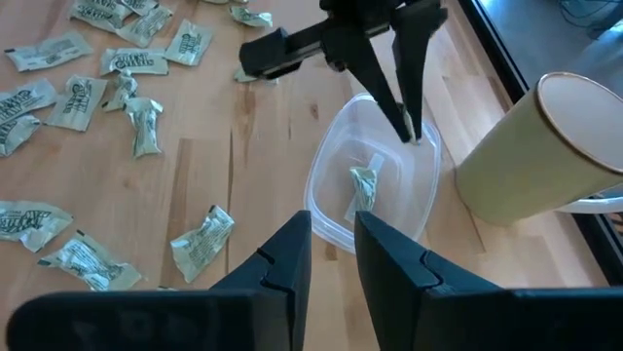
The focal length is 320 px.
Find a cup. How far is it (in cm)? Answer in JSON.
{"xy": [546, 160], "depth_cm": 22.6}
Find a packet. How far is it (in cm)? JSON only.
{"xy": [83, 258], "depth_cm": 20.7}
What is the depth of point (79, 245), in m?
0.213
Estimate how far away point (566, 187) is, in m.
0.232
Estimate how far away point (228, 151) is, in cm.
28.3
